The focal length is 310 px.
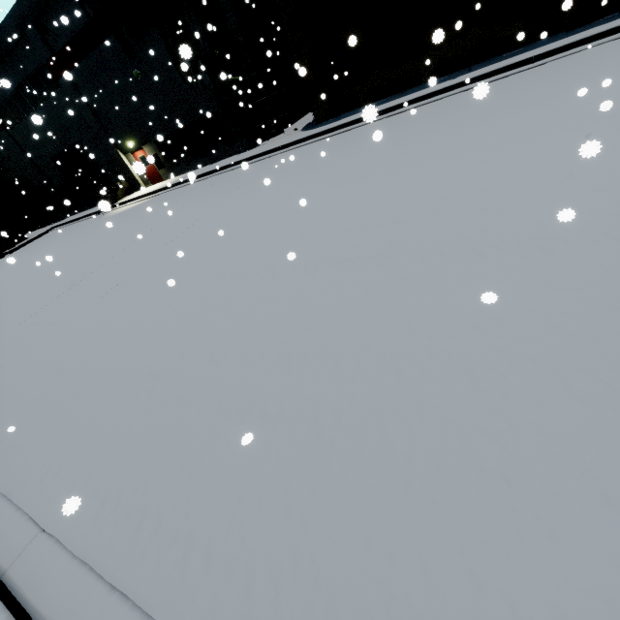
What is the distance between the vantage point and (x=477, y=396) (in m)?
2.53

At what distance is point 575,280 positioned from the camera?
3.04 meters

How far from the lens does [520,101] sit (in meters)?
7.80

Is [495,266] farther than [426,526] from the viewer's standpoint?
Yes

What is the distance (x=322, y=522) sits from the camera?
224cm

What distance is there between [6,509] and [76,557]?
1475mm

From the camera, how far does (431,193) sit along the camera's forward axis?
5.66 m

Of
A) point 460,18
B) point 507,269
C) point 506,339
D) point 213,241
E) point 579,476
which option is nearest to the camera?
point 579,476

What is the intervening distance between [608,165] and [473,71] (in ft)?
33.6

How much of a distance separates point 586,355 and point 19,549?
5324 millimetres

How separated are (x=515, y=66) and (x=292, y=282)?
38.0 feet

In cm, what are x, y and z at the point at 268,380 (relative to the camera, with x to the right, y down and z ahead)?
(-47, 80, 353)

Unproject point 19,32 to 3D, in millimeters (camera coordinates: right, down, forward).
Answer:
(-17417, -16661, 18609)

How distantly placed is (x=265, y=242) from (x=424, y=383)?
497 cm

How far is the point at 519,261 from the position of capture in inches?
139

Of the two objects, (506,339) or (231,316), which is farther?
(231,316)

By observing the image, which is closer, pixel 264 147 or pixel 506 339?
pixel 506 339

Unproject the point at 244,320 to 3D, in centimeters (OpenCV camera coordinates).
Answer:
(-99, 15, 471)

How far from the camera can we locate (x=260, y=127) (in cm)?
1875

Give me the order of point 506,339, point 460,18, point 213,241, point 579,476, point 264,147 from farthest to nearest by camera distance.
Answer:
1. point 264,147
2. point 460,18
3. point 213,241
4. point 506,339
5. point 579,476

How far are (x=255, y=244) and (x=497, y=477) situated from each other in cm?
607

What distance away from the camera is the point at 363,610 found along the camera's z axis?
5.94ft

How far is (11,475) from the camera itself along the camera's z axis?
394cm
